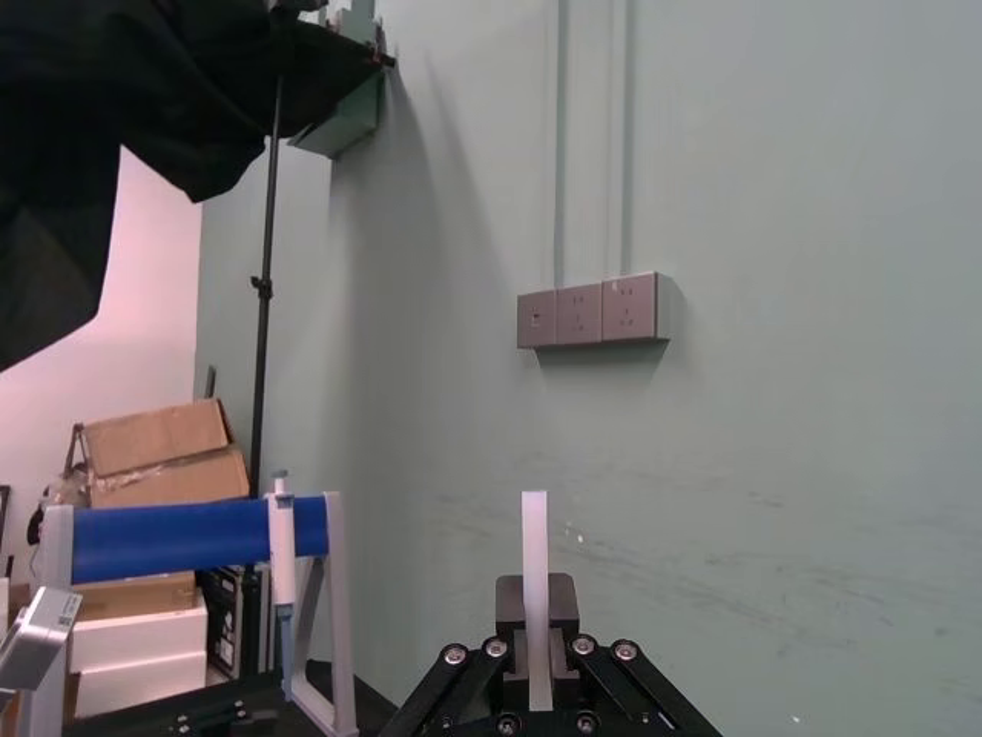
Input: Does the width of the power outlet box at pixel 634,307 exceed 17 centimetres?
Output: no
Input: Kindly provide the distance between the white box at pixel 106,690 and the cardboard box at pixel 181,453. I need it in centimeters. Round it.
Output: About 61 centimetres.
